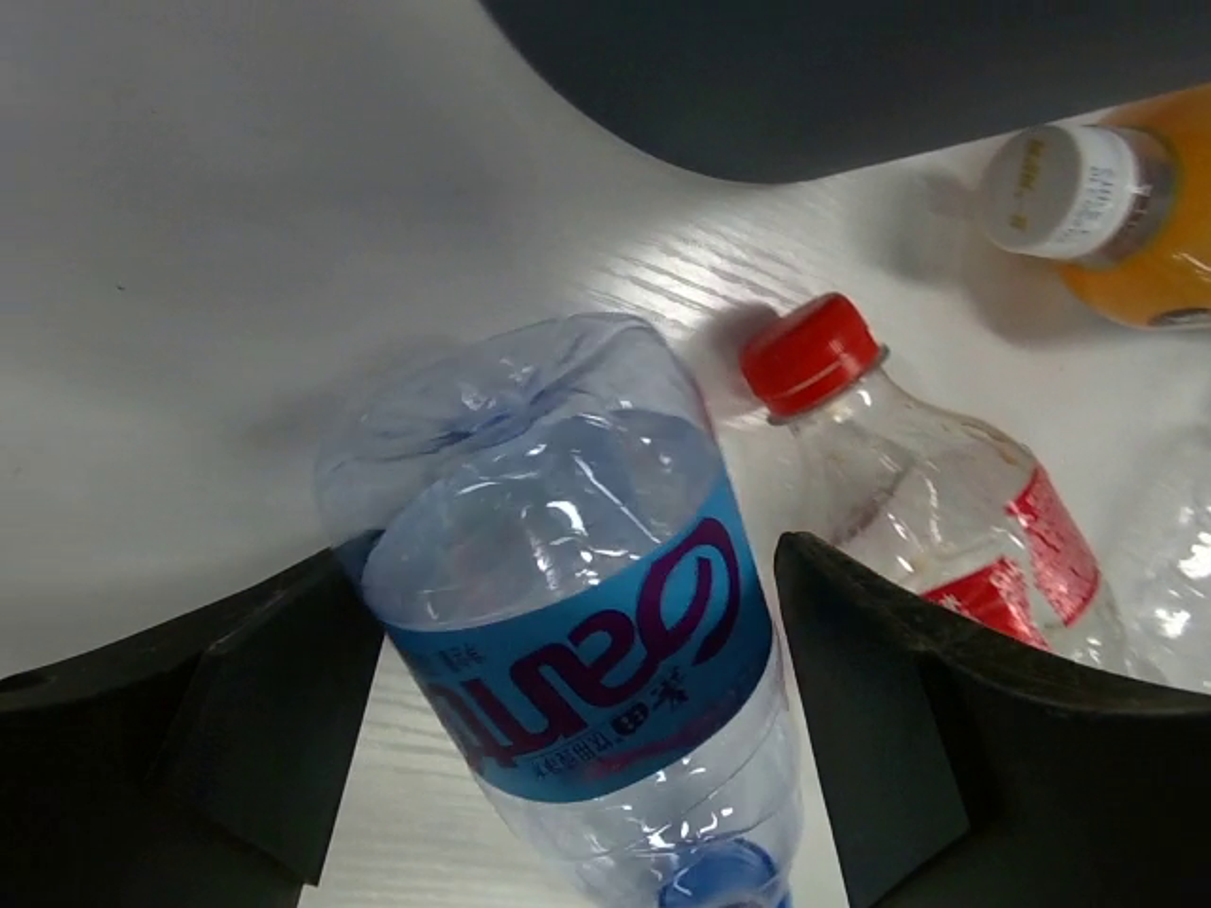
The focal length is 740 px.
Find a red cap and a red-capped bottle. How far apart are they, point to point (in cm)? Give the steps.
Red cap: at (818, 349), depth ~ 16.0 cm
Red-capped bottle: at (928, 492), depth ~ 16.0 cm
Gap in the image plane ~ 3.9 cm
Depth gap = 16.0 - 16.0 = 0.0 cm
Straight-line distance = sqrt(gap in the image plane**2 + depth gap**2) = sqrt(3.9**2 + 0.0**2) = 3.9 cm
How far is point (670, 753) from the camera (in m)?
0.111
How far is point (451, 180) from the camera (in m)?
0.154
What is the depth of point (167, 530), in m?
0.142
